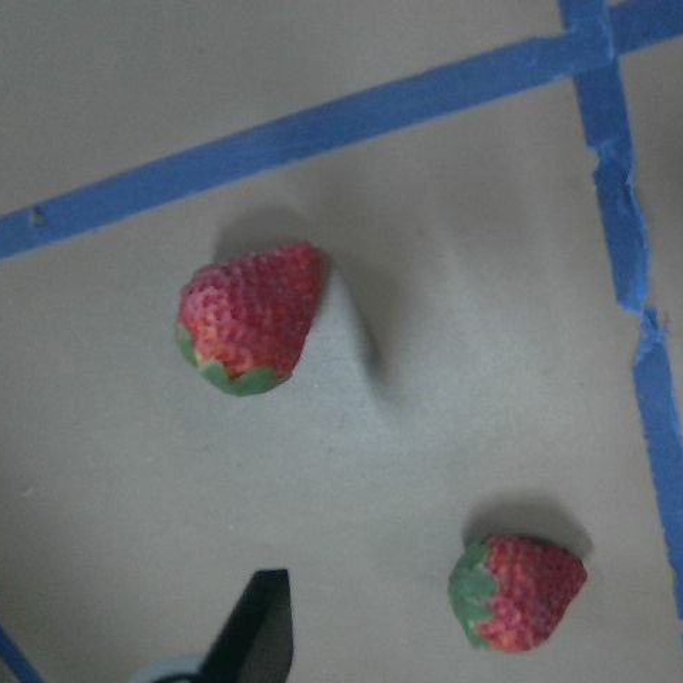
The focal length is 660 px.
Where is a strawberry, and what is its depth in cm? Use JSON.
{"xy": [246, 309], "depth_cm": 14.4}
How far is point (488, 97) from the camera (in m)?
0.14
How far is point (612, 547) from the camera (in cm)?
19.7
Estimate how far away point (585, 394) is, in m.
0.17
